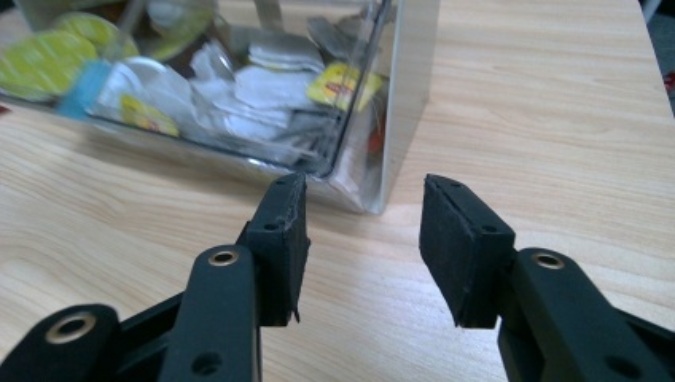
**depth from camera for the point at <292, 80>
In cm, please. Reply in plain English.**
The point at <292, 80> has a depth from the camera of 17.6 cm.

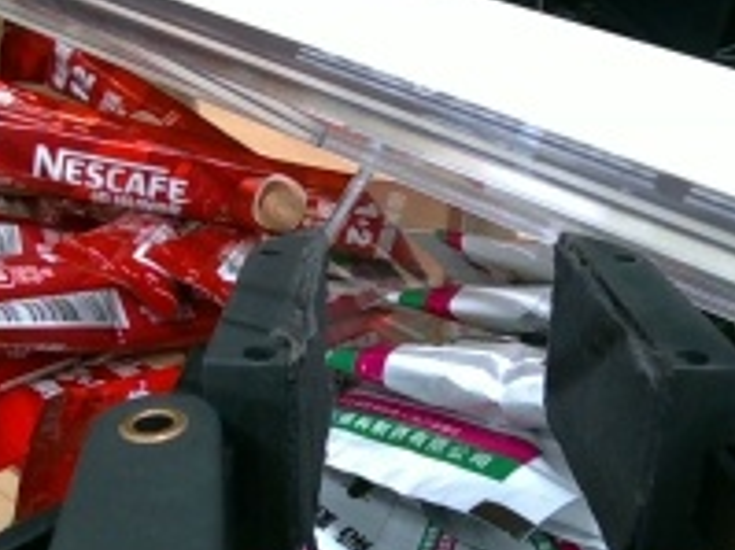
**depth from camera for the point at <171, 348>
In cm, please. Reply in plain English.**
The point at <171, 348> has a depth from the camera of 19.5 cm.

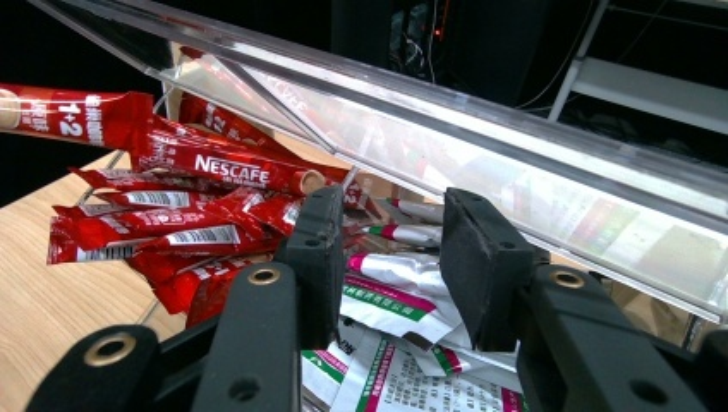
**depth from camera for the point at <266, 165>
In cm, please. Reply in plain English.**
The point at <266, 165> has a depth from the camera of 20.5 cm.

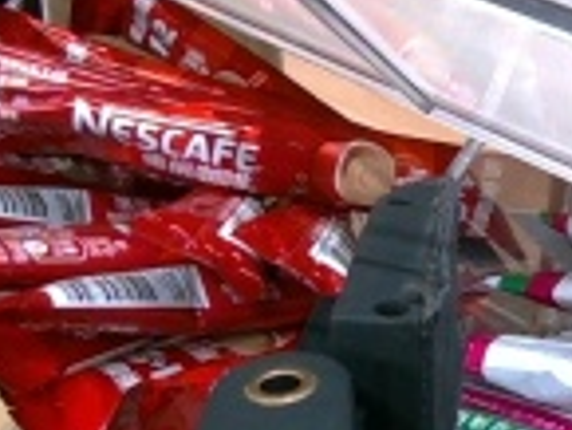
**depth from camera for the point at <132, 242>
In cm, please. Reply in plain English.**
The point at <132, 242> has a depth from the camera of 19.9 cm.

